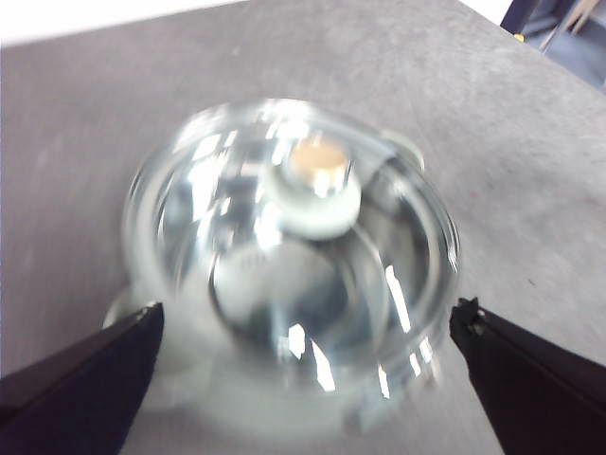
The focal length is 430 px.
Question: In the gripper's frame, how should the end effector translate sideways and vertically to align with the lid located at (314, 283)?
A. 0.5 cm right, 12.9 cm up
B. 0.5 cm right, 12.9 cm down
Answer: B. 0.5 cm right, 12.9 cm down

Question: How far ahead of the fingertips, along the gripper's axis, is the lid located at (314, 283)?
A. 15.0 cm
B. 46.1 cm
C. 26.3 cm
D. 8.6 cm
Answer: C. 26.3 cm

